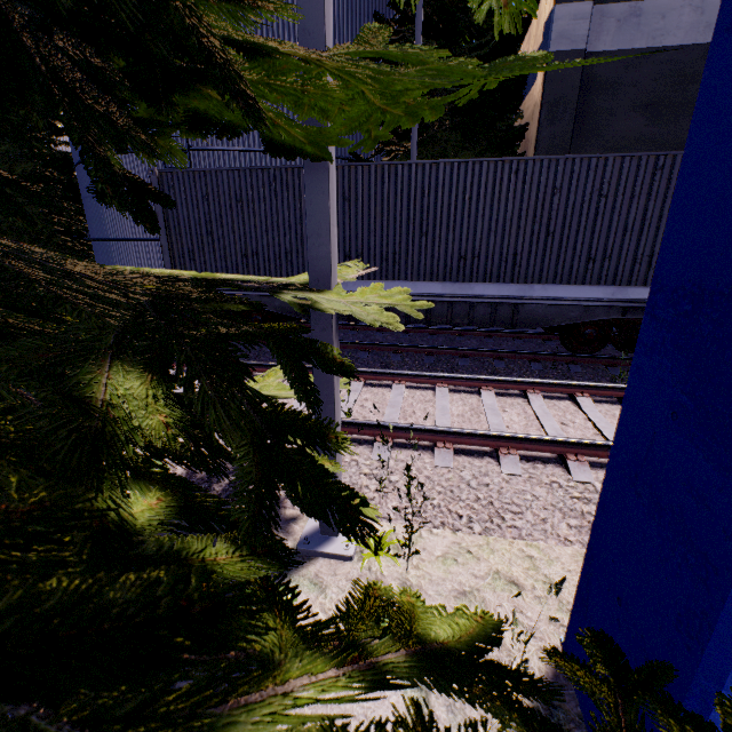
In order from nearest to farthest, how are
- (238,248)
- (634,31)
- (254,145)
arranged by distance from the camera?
(238,248) < (634,31) < (254,145)

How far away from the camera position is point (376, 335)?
34.6 ft

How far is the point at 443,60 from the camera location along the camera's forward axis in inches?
42.7

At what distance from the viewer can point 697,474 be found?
4.58 ft

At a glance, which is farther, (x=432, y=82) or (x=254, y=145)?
(x=254, y=145)

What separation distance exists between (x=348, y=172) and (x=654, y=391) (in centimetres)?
754

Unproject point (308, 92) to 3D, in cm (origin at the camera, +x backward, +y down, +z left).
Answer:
(-167, -125, 26)

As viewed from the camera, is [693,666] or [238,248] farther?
[238,248]

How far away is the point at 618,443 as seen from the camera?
1.98 m

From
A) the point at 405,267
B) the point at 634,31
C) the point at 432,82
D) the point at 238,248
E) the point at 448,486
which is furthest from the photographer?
the point at 634,31

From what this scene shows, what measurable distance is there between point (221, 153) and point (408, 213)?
949 cm

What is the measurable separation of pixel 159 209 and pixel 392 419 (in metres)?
7.68

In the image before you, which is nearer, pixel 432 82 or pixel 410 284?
pixel 432 82

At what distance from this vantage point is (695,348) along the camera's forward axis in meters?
1.44

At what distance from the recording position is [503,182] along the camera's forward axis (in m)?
7.26

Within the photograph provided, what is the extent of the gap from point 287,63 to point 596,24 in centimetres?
1314

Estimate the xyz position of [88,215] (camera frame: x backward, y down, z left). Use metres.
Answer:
(-16.64, -6.84, 12.61)

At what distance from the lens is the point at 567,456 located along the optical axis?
4.34m

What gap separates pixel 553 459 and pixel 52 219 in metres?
24.0

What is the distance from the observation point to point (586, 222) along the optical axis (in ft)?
23.6

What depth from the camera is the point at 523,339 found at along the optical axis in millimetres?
10203

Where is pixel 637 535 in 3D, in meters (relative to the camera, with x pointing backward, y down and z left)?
(-1.75, 0.81, -1.30)

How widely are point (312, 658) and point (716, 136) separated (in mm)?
2207
